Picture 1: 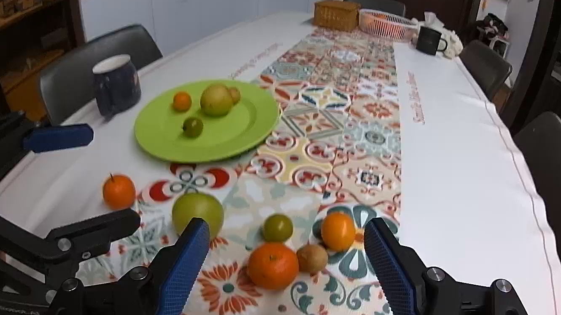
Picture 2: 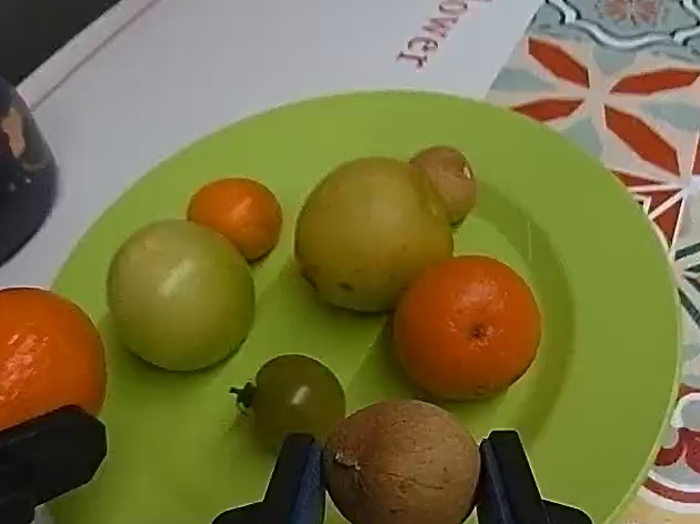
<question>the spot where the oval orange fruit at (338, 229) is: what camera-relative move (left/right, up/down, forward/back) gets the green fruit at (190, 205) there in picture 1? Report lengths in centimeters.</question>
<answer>right: 12.9, down: 2.4 and forward: 1.2</answer>
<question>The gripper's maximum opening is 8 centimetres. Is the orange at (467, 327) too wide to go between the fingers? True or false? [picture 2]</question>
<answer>False.</answer>
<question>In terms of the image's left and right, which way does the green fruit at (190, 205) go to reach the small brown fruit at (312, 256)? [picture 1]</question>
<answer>right</answer>
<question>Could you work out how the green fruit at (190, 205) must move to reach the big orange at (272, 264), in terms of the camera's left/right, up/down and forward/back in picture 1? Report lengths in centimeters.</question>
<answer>right: 7.2, down: 4.1 and back: 2.3</answer>
